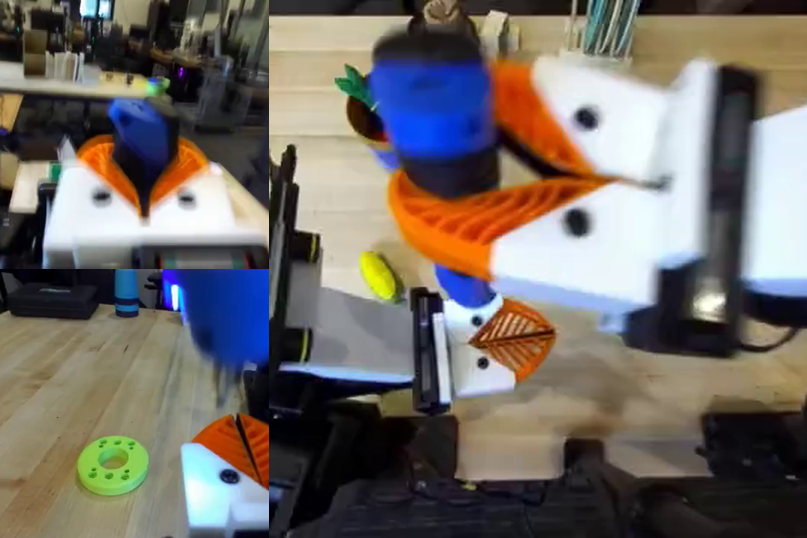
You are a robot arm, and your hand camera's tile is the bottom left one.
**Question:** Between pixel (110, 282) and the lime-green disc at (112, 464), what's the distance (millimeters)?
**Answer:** Straight line: 1688 millimeters.

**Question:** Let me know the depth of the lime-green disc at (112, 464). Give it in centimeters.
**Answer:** Looks like 36.2 centimeters.

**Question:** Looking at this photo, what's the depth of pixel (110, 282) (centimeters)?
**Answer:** I'd estimate 180.8 centimeters.

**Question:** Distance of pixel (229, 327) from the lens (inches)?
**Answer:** Roughly 3.3 inches from the viewpoint.

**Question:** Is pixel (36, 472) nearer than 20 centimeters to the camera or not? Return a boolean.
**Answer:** False

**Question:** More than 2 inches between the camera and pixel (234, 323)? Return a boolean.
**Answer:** True

